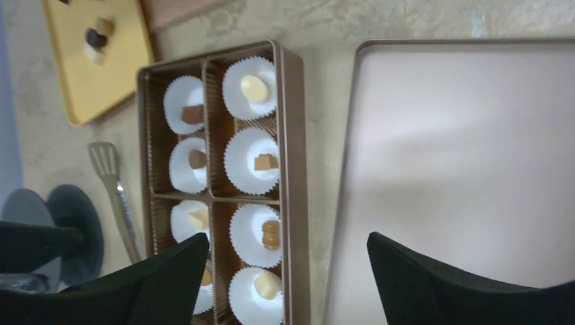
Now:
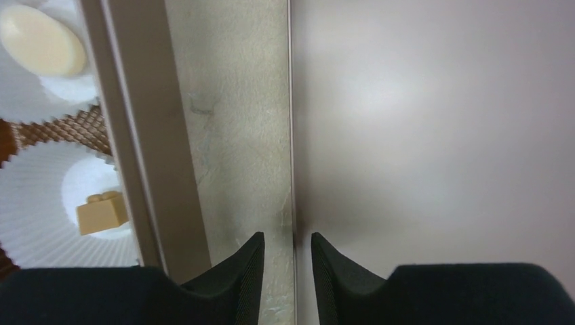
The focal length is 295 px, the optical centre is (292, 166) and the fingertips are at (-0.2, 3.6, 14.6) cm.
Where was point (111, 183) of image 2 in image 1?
[269, 149]
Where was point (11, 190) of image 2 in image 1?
[232, 146]
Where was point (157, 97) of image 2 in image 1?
[294, 111]
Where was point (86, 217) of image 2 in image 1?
[257, 163]
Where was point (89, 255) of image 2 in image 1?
[255, 180]
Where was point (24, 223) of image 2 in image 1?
[234, 163]
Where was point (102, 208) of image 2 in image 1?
[264, 159]
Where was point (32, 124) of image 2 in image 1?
[243, 120]
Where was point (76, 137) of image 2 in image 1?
[259, 127]
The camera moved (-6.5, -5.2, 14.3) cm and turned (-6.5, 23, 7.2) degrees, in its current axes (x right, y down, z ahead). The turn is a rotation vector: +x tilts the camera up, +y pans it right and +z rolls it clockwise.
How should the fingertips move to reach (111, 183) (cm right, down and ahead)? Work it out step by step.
Same point in image 1: (269, 149)
Lens distortion: small
Without the rotation = (269, 149) rotated by (6.5, -23, -7.2) degrees = (133, 122)
Disparity in y = 122 - 183 = -61 px
Pixels from centre = 122 - 166 = -44 px
Depth = (focal length * move down - pixels from centre * move ahead) / disparity = (295 * (-5.2) - (-44) * 14.3) / (-61) = (-1534 - (-629.2)) / (-61) = -904.8 / (-61) = 14.8 cm
Right of the camera = (x - centre x) * depth / focal length = (111 - 292) * 14.8 / 295 = -9.1 cm
Down from the camera = (y - centre y) * depth / focal length = (183 - 166) * 14.8 / 295 = 0.9 cm
Offset = (right, down, depth) - fingertips = (-9.1, 0.9, 14.8) - (-0.2, 3.6, 14.6) = (-8.9, -2.7, 0.2) cm
Would closing now pinch that exact spot? no
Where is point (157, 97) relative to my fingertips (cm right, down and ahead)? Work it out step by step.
Same point in image 1: (294, 111)
Lens distortion: small
Without the rotation = (294, 111) rotated by (6.5, -23, -7.2) degrees = (157, 77)
Disparity in y = 77 - 97 = -20 px
Pixels from centre = 77 - 166 = -89 px
Depth = (focal length * move down - pixels from centre * move ahead) / disparity = (295 * (-5.2) - (-89) * 14.3) / (-20) = (-1534 - (-1272.7)) / (-20) = -261.3 / (-20) = 13.1 cm
Right of the camera = (x - centre x) * depth / focal length = (157 - 292) * 13.1 / 295 = -6.0 cm
Down from the camera = (y - centre y) * depth / focal length = (97 - 166) * 13.1 / 295 = -3.1 cm
Offset = (right, down, depth) - fingertips = (-6.0, -3.1, 13.1) - (-0.2, 3.6, 14.6) = (-5.8, -6.7, -1.5) cm
Would closing now pinch that exact spot? no
